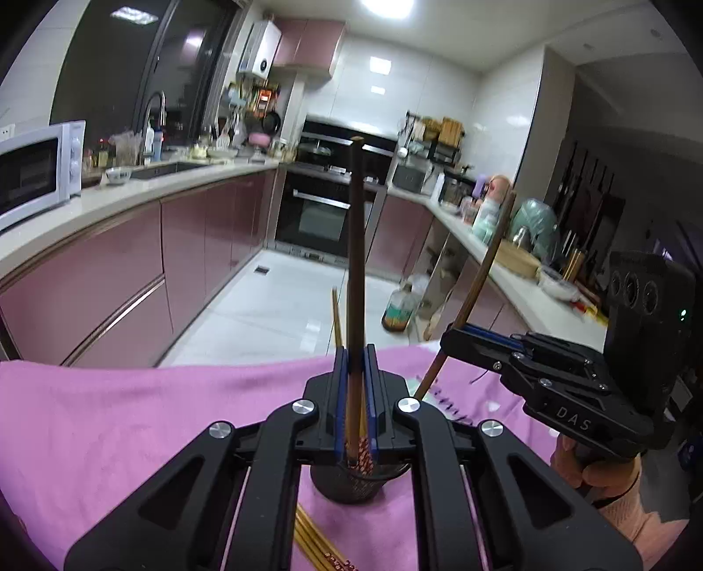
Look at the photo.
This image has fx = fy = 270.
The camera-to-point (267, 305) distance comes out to 1.59m.
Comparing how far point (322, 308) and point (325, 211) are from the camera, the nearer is point (322, 308).
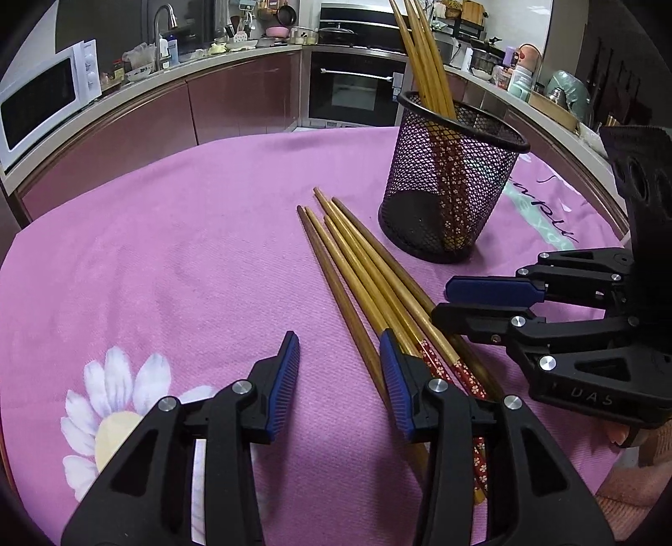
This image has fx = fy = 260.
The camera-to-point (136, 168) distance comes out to 0.55m.
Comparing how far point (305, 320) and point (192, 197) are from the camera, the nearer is point (305, 320).
